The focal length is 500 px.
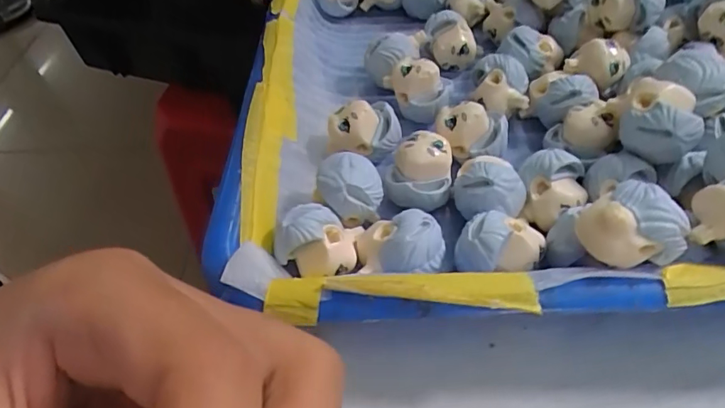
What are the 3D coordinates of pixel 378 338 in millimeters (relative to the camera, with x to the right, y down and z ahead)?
(4, 38, 139)

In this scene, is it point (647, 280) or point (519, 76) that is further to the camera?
point (519, 76)

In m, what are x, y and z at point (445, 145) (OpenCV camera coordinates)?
(0.029, -0.021, 0.175)

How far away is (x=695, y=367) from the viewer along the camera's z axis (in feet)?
0.479

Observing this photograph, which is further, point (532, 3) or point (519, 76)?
point (532, 3)

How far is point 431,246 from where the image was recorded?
0.508ft

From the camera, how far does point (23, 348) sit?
97 millimetres

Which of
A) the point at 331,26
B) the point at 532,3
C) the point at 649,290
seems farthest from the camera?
the point at 331,26

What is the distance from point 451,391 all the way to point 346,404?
1.22 inches

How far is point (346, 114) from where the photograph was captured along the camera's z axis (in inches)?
7.47

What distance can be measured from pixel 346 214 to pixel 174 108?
0.594 meters

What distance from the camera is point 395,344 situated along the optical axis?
14.1 cm

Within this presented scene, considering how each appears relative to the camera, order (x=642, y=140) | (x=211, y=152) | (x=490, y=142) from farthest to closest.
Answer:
(x=211, y=152), (x=490, y=142), (x=642, y=140)

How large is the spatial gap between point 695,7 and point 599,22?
3.6 cm

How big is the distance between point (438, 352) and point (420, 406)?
1.7 centimetres

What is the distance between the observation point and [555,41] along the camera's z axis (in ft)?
0.718

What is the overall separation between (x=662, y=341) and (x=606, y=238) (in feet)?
0.148

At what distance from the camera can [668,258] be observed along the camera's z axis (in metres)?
0.133

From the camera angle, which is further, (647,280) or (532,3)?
(532,3)

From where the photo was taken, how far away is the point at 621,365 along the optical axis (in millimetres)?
145

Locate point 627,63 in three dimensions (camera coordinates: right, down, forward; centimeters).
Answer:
(10.7, -5.7, 20.0)

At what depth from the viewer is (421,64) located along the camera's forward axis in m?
0.200

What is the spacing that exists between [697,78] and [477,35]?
0.113 meters
